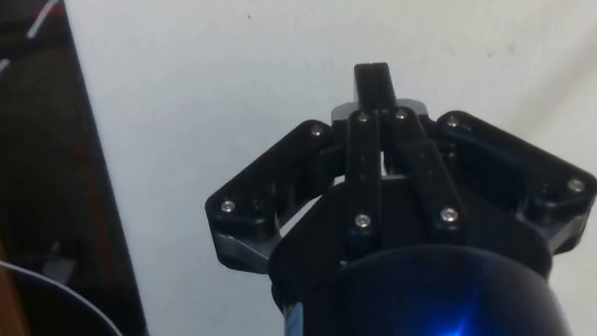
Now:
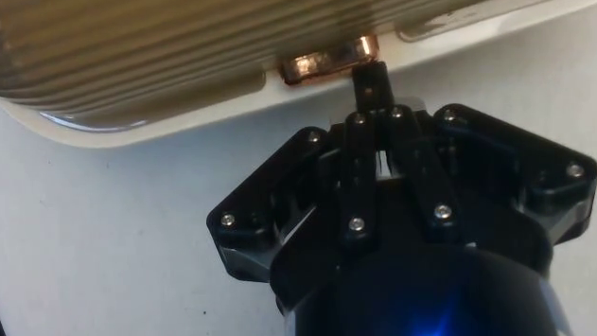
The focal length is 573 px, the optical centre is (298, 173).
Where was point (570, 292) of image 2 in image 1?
[561, 36]
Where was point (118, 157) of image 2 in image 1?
out of view
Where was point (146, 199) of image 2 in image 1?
out of view
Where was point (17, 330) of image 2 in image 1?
[80, 6]
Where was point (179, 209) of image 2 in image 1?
out of view
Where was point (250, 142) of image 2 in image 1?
out of view
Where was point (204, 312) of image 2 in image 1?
[249, 14]
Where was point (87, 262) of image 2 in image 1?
out of view
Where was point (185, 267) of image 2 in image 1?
out of view
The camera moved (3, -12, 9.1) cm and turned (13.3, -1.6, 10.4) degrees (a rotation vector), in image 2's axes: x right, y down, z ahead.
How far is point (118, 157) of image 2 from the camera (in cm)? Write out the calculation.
Same point in image 1: out of view, so can't triangulate
Depth by eye ~ 43.9 cm
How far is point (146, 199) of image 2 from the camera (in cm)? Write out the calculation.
Same point in image 1: out of view, so can't triangulate
Depth by eye ~ 44.2 cm
